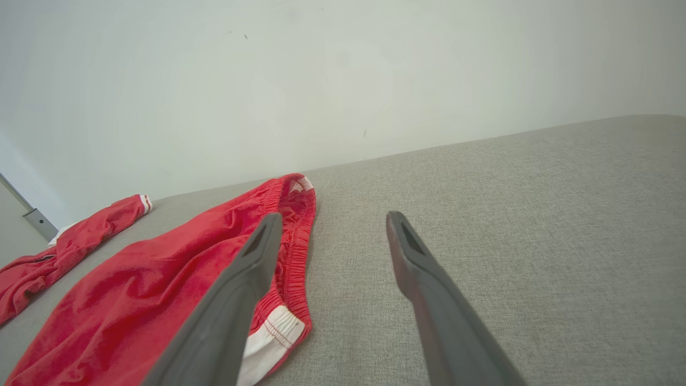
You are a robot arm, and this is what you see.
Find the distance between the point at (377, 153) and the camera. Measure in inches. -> 23.5 inches
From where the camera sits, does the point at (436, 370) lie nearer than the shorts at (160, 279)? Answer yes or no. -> Yes
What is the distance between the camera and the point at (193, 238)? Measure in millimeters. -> 241 millimeters
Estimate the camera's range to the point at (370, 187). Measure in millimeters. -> 338 millimeters
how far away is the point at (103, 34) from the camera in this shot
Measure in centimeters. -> 55.7 centimeters
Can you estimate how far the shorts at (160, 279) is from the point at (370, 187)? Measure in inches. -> 9.5 inches
